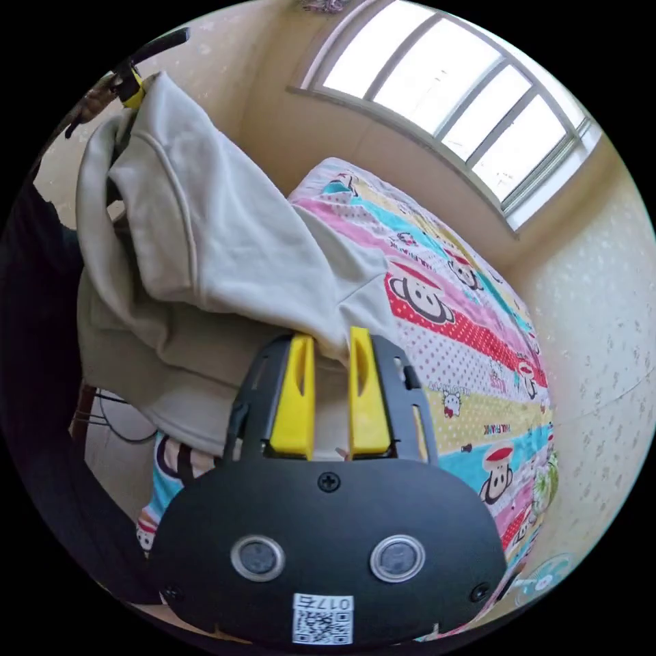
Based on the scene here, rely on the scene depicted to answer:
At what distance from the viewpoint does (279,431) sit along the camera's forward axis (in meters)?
0.063

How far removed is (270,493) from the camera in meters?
0.040

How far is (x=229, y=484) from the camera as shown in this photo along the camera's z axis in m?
0.041

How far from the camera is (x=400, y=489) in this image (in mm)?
40

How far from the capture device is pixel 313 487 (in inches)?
1.66

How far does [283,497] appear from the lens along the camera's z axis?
0.040 m
